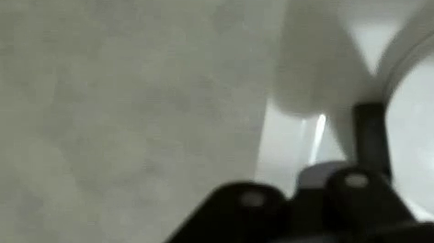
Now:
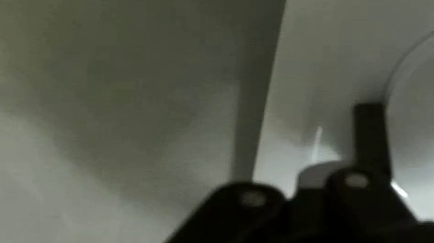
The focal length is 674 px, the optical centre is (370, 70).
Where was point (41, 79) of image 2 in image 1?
out of view
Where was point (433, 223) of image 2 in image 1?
on the gripper
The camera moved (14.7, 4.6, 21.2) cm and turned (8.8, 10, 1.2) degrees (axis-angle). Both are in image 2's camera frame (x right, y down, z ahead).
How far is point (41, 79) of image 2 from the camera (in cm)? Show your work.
In image 1: out of view, so can't triangulate
Depth by eye ≈ 20.4 cm
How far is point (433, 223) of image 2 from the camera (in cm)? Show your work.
In image 1: it moves with the camera, so can't triangulate
Depth by eye ≈ 10.4 cm
